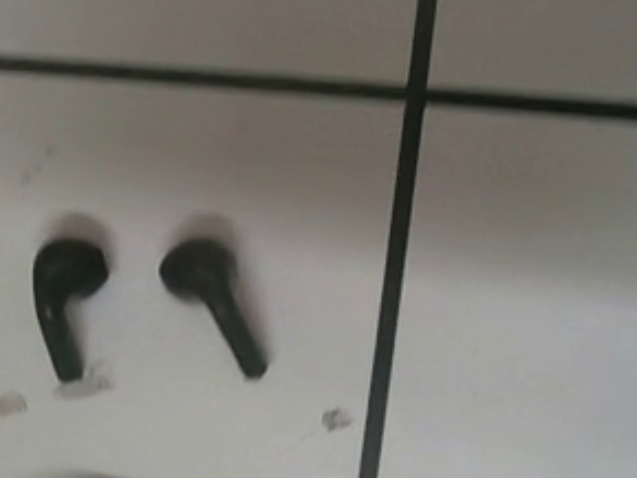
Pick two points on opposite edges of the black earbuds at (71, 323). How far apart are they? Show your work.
Real size ~ 3.2 cm
Endpoints: (71, 239), (71, 382)
Size in pixels = 382 - 239 = 143 px
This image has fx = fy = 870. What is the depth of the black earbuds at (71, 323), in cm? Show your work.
Depth = focal length * real size / size in pixels = 870 * 3.2 / 143 = 19.5 cm
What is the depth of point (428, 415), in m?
0.18
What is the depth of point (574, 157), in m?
0.17
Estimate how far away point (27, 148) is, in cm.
20.1
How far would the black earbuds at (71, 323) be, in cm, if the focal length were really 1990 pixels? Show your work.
Depth = focal length * real size / size in pixels = 1990 * 3.2 / 143 = 44.5 cm
